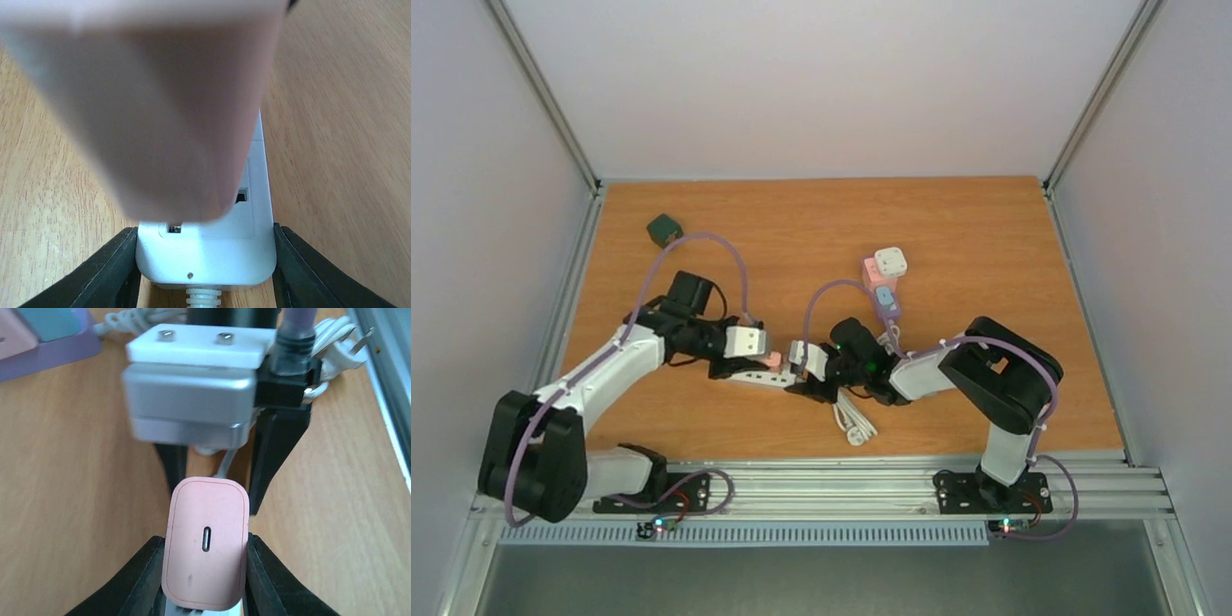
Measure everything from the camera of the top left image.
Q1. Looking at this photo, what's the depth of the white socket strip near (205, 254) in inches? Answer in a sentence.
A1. I'd say 3.3 inches.

